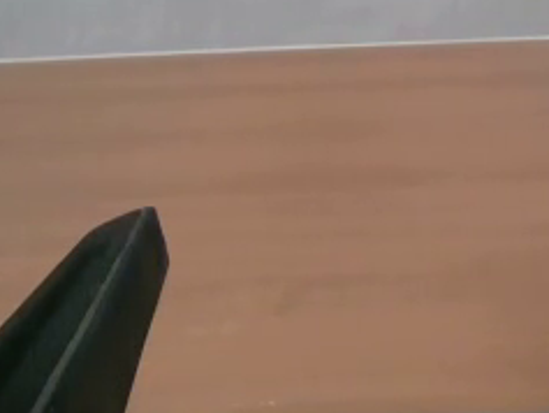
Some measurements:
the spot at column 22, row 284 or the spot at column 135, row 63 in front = the spot at column 22, row 284
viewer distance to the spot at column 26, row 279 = 50.4 cm
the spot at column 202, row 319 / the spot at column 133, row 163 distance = 23.2 cm
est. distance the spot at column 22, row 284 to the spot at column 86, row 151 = 19.9 cm
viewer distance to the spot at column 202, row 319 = 44.6 cm
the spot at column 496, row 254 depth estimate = 46.9 cm
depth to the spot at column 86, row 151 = 67.4 cm
